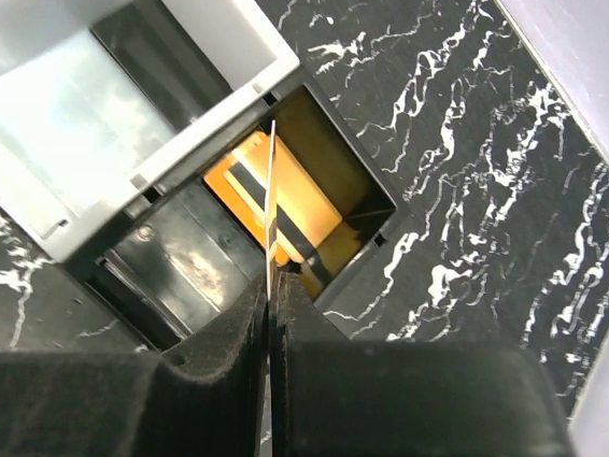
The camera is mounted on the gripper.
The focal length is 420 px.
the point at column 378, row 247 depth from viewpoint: 0.275 m.
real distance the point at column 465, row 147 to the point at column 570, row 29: 0.194 m.
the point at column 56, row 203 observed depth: 0.225 m.
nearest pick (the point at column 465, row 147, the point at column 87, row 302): The point at column 87, row 302.
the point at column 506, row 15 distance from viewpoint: 0.472 m.
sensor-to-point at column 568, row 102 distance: 0.508 m.
